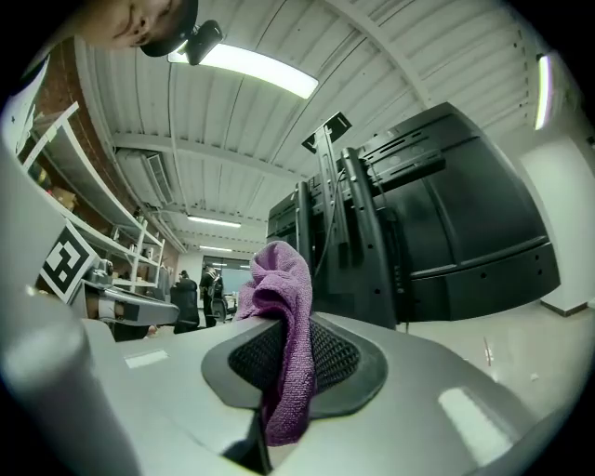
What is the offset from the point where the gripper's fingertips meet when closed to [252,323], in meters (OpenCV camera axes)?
(-0.020, -0.001, -0.030)

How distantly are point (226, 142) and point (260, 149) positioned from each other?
1.612 feet

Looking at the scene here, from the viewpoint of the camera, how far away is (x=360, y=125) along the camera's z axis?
140.6 centimetres

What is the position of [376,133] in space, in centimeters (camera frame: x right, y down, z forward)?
(107.2, -141.6, 147.7)

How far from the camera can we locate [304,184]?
0.527 m

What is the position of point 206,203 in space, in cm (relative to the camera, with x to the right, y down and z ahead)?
(-209.1, -83.6, 290.4)

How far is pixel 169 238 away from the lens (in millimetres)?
3809

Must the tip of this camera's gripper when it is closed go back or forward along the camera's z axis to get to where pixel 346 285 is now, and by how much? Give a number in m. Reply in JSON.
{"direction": "forward", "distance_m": 0.273}

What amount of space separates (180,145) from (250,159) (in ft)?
3.318

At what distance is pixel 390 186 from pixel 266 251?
1.157ft

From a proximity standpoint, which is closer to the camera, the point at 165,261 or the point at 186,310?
the point at 186,310

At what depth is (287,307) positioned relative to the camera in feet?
0.303

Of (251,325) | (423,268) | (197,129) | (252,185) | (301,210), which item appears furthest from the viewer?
(252,185)

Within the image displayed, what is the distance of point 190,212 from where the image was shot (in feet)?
9.718

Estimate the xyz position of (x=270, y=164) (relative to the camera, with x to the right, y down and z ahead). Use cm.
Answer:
(-41.7, -116.7, 202.3)

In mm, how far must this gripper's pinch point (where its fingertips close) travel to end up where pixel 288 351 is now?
35

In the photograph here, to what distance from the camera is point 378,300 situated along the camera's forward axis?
24.5 cm

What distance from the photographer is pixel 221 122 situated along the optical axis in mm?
1304

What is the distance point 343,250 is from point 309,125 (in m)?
1.776

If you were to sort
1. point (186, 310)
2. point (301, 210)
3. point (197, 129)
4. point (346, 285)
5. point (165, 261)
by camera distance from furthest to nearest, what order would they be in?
point (165, 261), point (186, 310), point (197, 129), point (301, 210), point (346, 285)

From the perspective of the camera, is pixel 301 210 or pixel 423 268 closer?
pixel 423 268

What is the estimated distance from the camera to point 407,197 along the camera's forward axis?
1.060 ft

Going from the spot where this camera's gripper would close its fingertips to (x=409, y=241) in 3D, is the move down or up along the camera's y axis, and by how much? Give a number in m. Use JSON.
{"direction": "up", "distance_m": 0.047}

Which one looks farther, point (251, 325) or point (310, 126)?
point (310, 126)

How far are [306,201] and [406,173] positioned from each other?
0.328 meters

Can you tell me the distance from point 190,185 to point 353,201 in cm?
311.4

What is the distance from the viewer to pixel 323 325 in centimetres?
8.1
